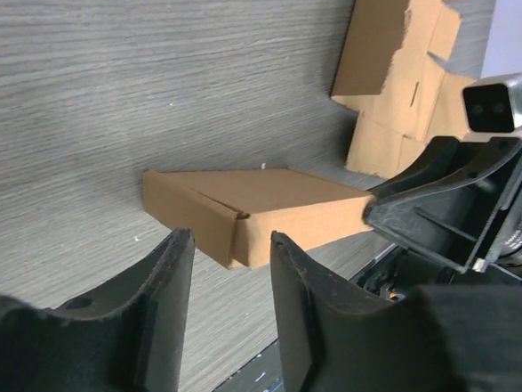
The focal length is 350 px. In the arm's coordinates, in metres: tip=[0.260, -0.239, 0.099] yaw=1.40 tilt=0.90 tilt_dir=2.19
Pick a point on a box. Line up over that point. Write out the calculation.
Box: at (232, 209)
Going straight down, the gripper lands at: (157, 202)
Offset right in the image ≈ 0.012 m
Offset up in the image ≈ 0.006 m
Image right, in the arm's axes = (cos(yaw), sin(yaw)) = (cos(1.40), sin(1.40)) = (0.170, 0.985)
Image up, in the arm's axes = (-sin(yaw), cos(yaw)) = (-0.985, 0.170)
Move = offset right × image right + offset up × image up = 0.012 × (0.170, 0.985) + 0.006 × (-0.985, 0.170) = (-0.004, 0.013) m
New position = tip + move = (0.260, -0.239) + (-0.004, 0.013) = (0.256, -0.226) m
Distance to move = √((-0.004)² + 0.013²) = 0.014 m
Lined up before the move (within 0.02 m)? 0.014 < 0.02, so yes
